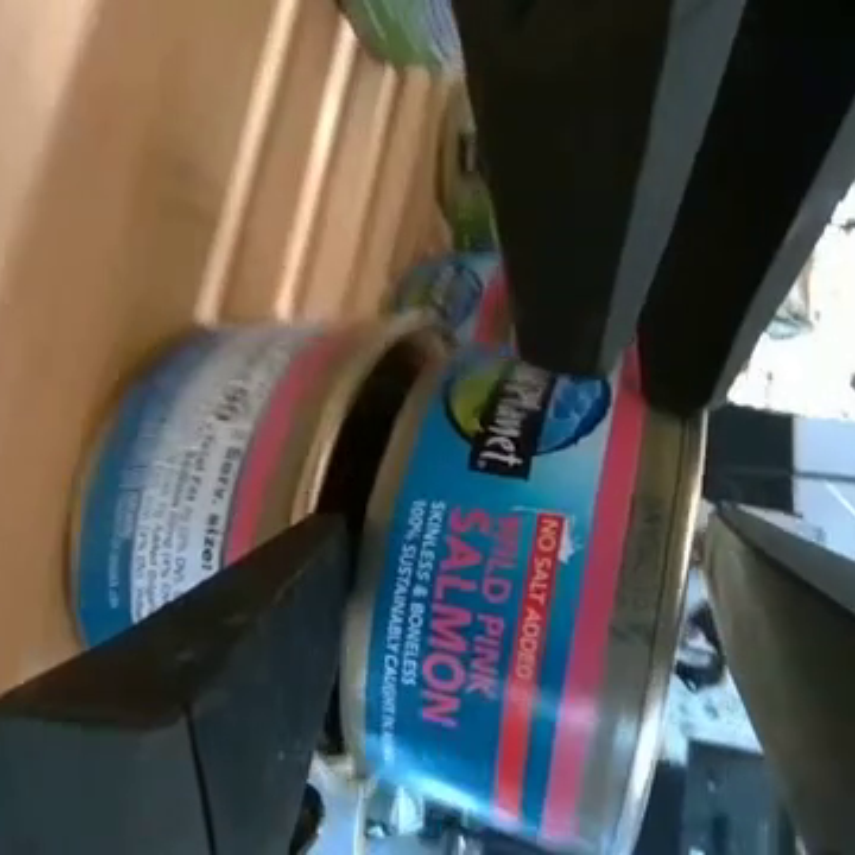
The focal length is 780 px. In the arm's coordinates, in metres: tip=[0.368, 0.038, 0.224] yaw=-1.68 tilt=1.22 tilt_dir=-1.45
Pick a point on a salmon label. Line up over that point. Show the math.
Salmon label: at (509, 592)
Going straight down, the gripper lands at: (444, 549)
Offset right in the image ≈ 0.004 m
Offset up in the image ≈ -0.007 m
Image right, in the arm's axes = (cos(yaw), sin(yaw)) = (cos(-1.68), sin(-1.68)) = (-0.109, -0.994)
Image up, in the arm's axes = (-sin(yaw), cos(yaw)) = (0.994, -0.109)
Move = offset right × image right + offset up × image up = 0.004 × (-0.109, -0.994) + (-0.007) × (0.994, -0.109) = (-0.007, -0.003) m
Goal = tip + move = (0.368, 0.038) + (-0.007, -0.003) = (0.361, 0.035) m
Length of the move = √((-0.007)² + (-0.003)²) = 0.008 m
Lined up to begin with (within 0.02 m)? 0.008 < 0.02, so yes
